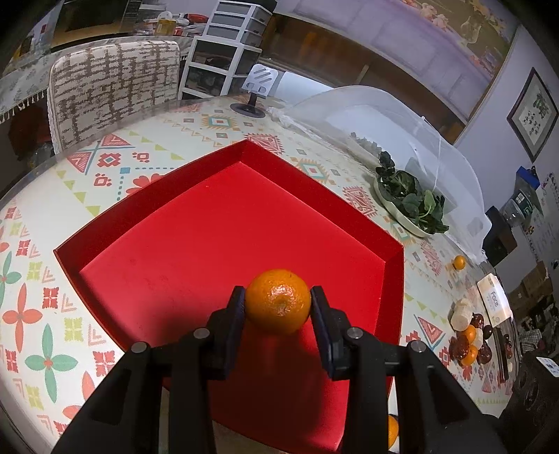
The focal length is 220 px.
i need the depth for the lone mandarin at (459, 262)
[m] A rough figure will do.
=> 0.35 m
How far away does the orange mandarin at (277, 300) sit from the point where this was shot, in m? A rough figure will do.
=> 0.10 m
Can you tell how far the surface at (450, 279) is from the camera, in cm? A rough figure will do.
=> 32 cm
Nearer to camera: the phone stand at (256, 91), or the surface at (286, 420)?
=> the surface at (286, 420)
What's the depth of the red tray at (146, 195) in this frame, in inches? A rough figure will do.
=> 6 in
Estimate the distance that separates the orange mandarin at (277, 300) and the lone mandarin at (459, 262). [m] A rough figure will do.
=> 0.47 m
